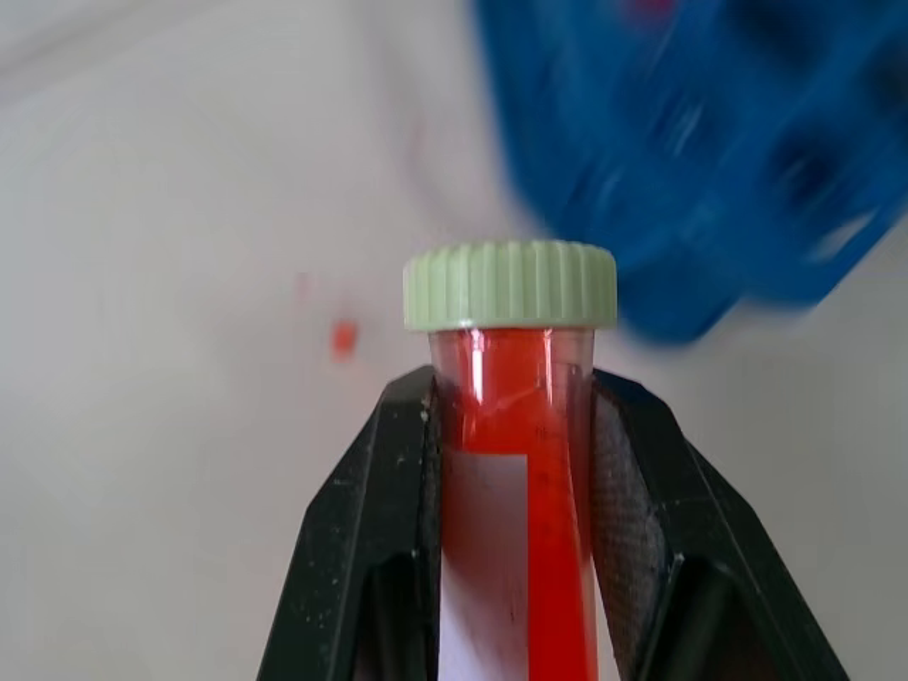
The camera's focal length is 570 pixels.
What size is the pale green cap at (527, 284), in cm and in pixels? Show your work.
Actual span ≈ 3.3 cm
Opposite edges: (405, 288), (615, 282)
Apparent span = √((615 − 405)² + (288 − 282)²) = 210 px
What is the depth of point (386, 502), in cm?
6.4
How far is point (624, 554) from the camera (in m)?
0.072
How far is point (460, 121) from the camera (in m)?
0.146
